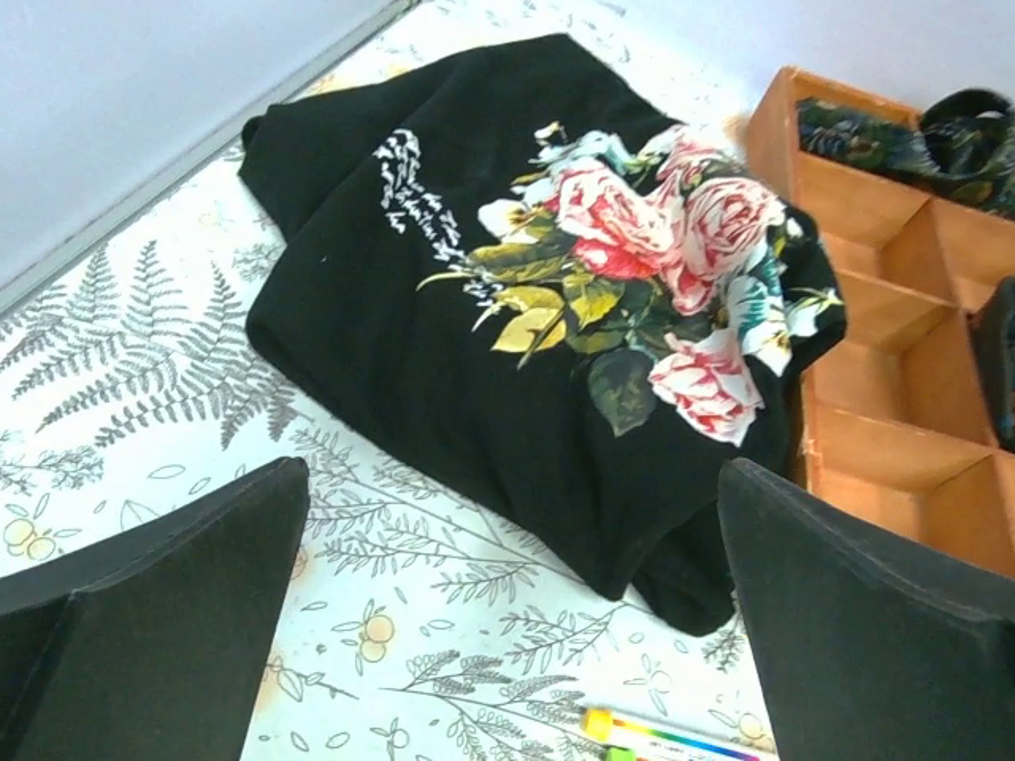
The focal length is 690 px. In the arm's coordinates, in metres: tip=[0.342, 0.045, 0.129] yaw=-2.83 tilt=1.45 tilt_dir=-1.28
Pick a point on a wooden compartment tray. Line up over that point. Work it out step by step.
Wooden compartment tray: at (901, 460)
Where the gripper would land: (442, 616)
Offset right in the picture ≈ 0.197 m
Offset up in the picture ≈ 0.073 m
Picture right, in the arm's axes = (cos(yaw), sin(yaw)) = (cos(-2.83), sin(-2.83)) = (-0.952, -0.307)
Picture up, in the arm's axes = (-sin(yaw), cos(yaw)) = (0.307, -0.952)
Move = offset right × picture right + offset up × picture up = 0.197 × (-0.952, -0.307) + 0.073 × (0.307, -0.952) = (-0.165, -0.130) m
Target = tip + move = (0.342, 0.045) + (-0.165, -0.130) = (0.177, -0.085) m
Length of the move = √((-0.165)² + (-0.130)²) = 0.210 m
Lined up before the move (within 0.02 m)? 0.210 ≥ 0.02, so no
